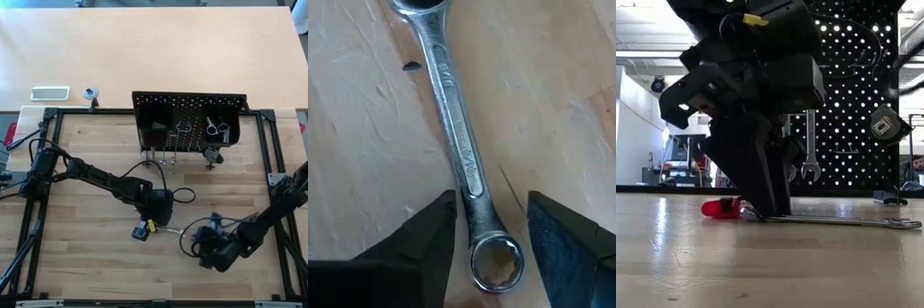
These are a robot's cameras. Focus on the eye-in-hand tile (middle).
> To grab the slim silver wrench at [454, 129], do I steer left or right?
Left
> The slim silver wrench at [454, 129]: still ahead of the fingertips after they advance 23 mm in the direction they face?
No
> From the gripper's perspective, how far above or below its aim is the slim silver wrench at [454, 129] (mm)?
Up 28 mm
